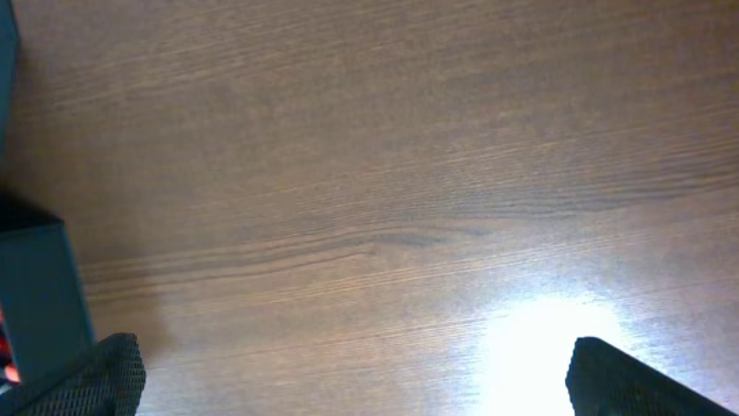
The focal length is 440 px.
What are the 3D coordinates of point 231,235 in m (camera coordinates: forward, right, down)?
(0.385, -0.122, 0.024)

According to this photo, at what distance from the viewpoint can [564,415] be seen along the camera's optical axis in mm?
403

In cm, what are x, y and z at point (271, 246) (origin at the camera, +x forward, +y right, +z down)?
(38.6, -8.7, 3.4)

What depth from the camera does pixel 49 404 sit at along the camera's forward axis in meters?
0.066

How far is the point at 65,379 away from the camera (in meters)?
0.070

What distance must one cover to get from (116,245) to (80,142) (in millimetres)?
96

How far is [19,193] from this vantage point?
382 mm

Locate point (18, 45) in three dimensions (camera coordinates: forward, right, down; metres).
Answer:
(0.366, -0.305, -0.141)

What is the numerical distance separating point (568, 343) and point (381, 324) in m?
0.165

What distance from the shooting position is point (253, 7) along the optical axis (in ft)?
1.185

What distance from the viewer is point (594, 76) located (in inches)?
14.40

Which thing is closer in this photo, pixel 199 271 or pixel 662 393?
pixel 662 393

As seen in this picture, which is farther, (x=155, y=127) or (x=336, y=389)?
(x=336, y=389)

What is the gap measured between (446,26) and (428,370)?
297 millimetres

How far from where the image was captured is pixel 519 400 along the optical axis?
40.1cm

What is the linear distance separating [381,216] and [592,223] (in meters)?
0.180

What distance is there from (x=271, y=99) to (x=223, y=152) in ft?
0.202

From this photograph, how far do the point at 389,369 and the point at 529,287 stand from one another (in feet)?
0.468

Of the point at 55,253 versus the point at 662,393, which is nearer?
the point at 662,393

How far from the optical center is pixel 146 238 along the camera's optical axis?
386mm

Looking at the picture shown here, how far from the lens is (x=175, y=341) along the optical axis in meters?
0.398
